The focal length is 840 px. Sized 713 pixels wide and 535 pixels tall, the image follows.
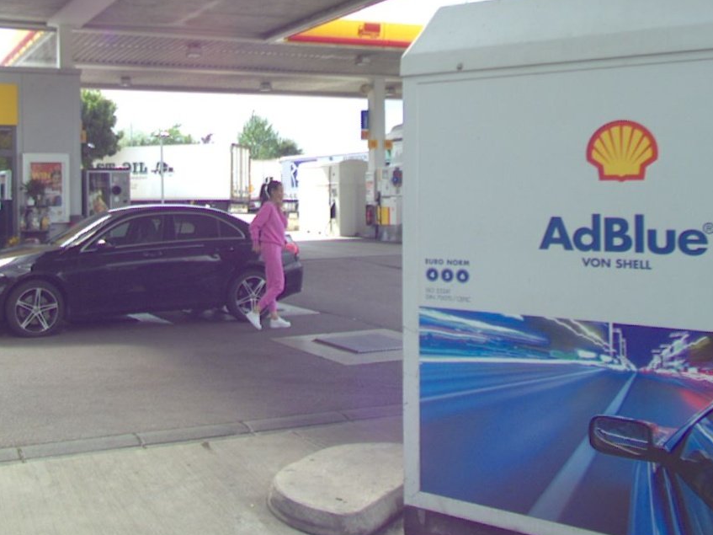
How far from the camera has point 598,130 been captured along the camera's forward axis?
340 centimetres

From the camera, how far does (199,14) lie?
16.2 m

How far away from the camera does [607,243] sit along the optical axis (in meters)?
3.47

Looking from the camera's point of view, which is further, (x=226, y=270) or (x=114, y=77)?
(x=114, y=77)

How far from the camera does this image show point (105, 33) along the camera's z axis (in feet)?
55.7

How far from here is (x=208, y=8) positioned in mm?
15706

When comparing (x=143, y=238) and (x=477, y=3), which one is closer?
(x=477, y=3)

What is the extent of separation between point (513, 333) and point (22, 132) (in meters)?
10.6

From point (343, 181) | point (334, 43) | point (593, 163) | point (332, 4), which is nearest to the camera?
point (593, 163)

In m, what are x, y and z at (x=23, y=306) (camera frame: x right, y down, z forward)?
(-3.68, 0.45, 8.93)

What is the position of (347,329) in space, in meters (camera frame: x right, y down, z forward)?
(-0.14, 0.70, 10.21)

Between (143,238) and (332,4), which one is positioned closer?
(143,238)

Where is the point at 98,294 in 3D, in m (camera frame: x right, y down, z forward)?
(-3.01, 0.33, 9.58)

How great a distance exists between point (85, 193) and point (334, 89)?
47.9 ft

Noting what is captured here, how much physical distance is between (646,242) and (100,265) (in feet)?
23.7

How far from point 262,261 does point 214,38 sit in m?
9.99

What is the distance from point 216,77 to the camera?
2505cm

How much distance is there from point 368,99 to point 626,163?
2911 centimetres

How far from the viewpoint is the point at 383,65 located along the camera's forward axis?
24181 mm

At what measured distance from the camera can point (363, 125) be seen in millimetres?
26525

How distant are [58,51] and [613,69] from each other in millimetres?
18751

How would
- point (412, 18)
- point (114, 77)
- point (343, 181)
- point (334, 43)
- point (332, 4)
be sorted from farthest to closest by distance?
point (343, 181), point (114, 77), point (412, 18), point (334, 43), point (332, 4)

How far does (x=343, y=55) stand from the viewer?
22208 mm
